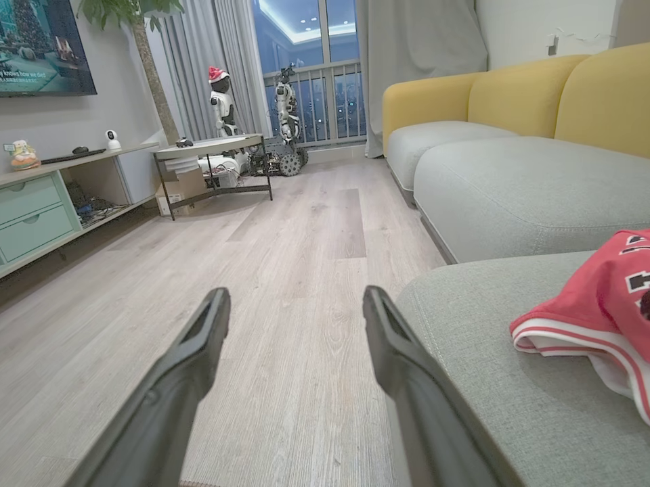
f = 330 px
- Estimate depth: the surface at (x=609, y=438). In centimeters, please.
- around 25.3 centimeters
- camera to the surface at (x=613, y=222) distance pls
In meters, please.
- around 0.651 meters
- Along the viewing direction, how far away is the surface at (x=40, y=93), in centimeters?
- around 176.2 centimeters
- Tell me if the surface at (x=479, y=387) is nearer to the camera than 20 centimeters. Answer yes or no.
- no
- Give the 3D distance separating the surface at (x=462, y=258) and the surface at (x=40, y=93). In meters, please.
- around 2.331 meters
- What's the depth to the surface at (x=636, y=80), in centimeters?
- around 111.6 centimeters
